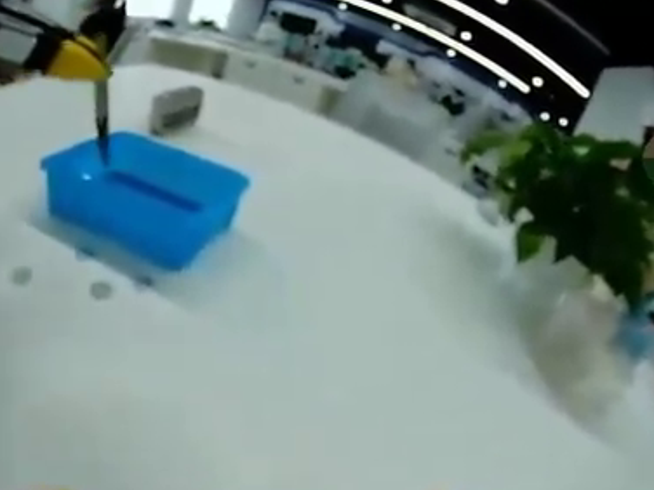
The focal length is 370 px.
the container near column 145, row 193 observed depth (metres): 0.4
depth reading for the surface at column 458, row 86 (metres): 4.7
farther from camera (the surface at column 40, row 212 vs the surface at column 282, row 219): surface at column 282, row 219
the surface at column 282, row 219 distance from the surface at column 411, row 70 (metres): 5.2
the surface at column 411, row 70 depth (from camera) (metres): 4.7
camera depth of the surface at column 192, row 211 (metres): 0.4
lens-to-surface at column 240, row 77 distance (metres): 2.7
